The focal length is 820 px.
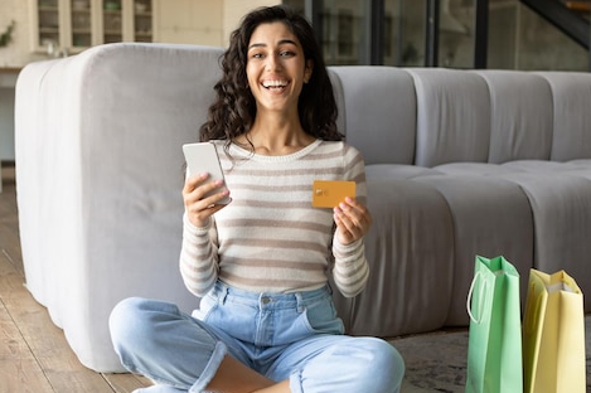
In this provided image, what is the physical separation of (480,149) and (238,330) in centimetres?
157

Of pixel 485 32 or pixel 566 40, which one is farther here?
pixel 566 40

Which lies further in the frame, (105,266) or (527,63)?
(527,63)

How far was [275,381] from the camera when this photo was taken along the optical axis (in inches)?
61.2

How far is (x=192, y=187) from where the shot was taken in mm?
1431

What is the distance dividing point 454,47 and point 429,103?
3629 millimetres

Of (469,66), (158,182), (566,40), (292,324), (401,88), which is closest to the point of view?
(292,324)

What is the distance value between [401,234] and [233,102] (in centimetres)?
64

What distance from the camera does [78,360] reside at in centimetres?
194

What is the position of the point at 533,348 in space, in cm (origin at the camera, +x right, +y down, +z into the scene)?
(43, 27, 146)

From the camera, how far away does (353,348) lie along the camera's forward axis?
1.42 metres

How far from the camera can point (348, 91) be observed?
257cm

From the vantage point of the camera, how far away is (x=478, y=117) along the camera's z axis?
9.37ft

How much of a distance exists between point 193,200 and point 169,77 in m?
0.51

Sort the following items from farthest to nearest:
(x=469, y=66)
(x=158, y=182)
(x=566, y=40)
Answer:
(x=566, y=40) → (x=469, y=66) → (x=158, y=182)

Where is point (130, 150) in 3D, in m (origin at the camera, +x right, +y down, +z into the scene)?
(-0.36, -0.10, 1.81)

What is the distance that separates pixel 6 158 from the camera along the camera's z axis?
783 centimetres

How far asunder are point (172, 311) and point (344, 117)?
1.13 meters

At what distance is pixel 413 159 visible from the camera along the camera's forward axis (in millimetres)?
2776

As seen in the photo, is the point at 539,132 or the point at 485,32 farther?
the point at 485,32

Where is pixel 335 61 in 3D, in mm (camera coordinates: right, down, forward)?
(296, -994, 6043)

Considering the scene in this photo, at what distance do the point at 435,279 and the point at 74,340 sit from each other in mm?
922

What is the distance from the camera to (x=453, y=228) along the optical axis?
2164mm
